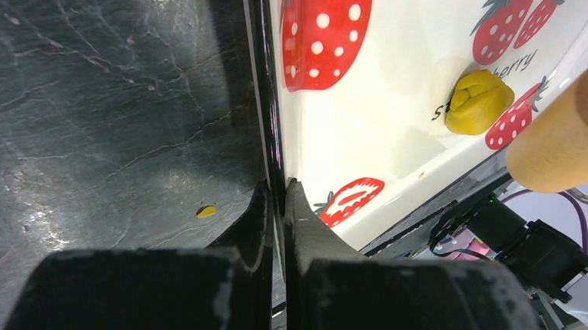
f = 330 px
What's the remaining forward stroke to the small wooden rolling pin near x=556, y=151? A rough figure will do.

around 2 cm

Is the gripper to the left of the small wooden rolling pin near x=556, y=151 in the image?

yep

